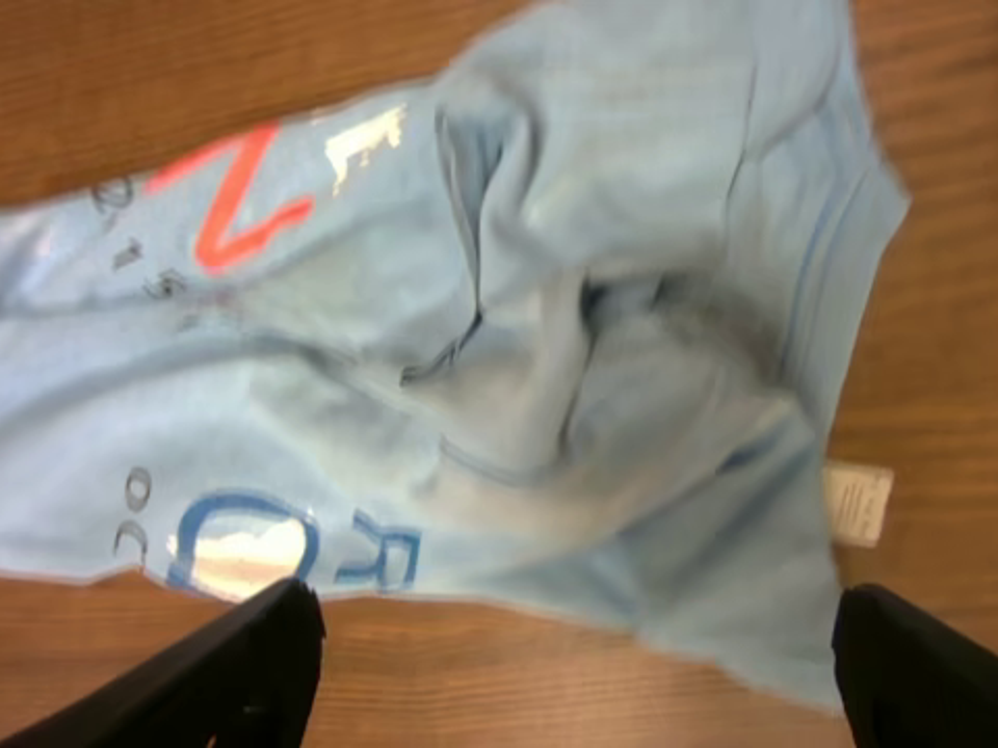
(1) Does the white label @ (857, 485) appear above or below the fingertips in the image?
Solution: The white label @ (857, 485) appears above the fingertips in the image.
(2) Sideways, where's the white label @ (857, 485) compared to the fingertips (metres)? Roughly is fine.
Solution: From here, 0.10 metres to the right.
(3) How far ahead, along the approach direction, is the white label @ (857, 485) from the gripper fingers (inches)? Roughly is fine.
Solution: The white label @ (857, 485) is 5 inches ahead.
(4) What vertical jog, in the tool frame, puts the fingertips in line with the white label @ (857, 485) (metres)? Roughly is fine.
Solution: It's 0.06 metres down.
